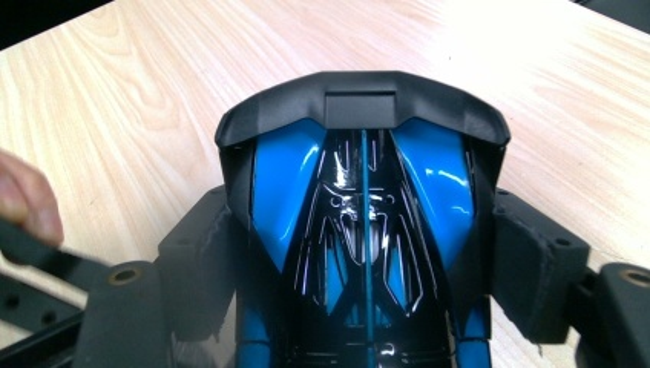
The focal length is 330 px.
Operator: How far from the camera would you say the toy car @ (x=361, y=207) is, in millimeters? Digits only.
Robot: 79
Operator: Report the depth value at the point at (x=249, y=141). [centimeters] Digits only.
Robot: 8.2
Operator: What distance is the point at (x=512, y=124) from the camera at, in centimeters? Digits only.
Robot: 23.5
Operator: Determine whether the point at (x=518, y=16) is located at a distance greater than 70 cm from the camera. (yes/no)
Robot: no
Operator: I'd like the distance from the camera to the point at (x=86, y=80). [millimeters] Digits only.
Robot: 317
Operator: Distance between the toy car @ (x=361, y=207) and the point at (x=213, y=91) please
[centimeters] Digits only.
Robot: 24.9
